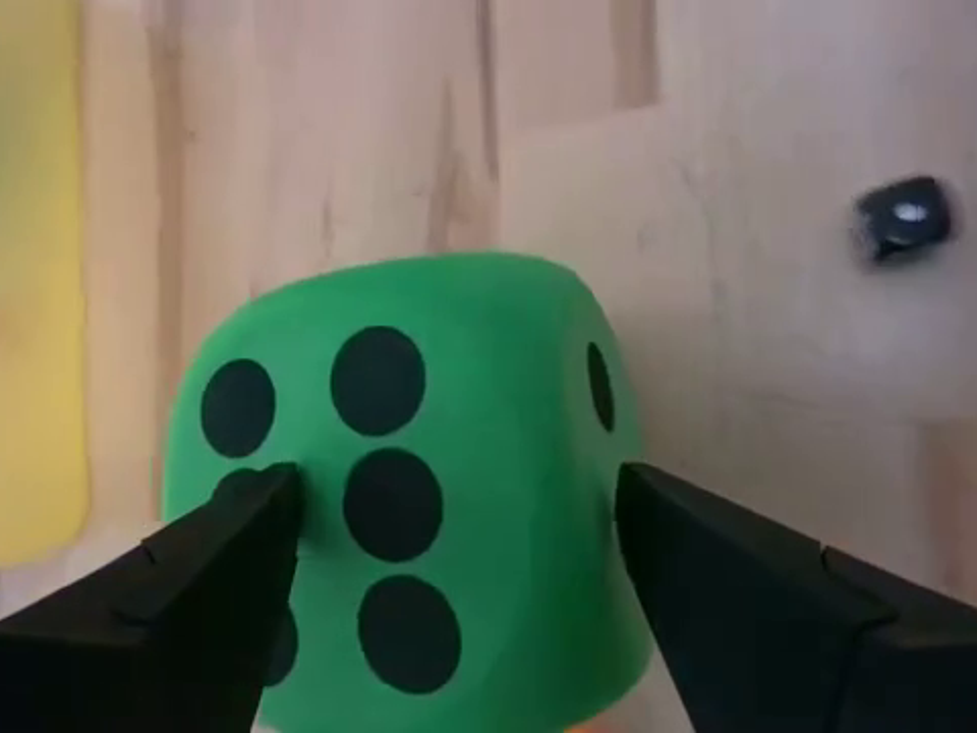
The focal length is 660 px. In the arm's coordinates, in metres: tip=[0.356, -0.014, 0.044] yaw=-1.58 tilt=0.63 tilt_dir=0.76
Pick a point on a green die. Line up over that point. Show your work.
Green die: at (418, 375)
Spot straight below the gripper: (464, 487)
Offset right in the image ≈ -0.001 m
Offset up in the image ≈ 0.017 m
Image right, in the arm's axes = (cos(yaw), sin(yaw)) = (cos(-1.58), sin(-1.58)) = (-0.009, -1.000)
Image up, in the arm's axes = (-sin(yaw), cos(yaw)) = (1.000, -0.009)
Move = offset right * image right + offset up * image up = -0.001 * (-0.009, -1.000) + 0.017 * (1.000, -0.009) = (0.017, 0.001) m
Target = tip + move = (0.356, -0.014) + (0.017, 0.001) = (0.373, -0.013) m
Length of the move = sqrt(0.017^2 + 0.001^2) = 0.017 m
Lined up to begin with (within 0.02 m)? 0.017 < 0.02, so yes
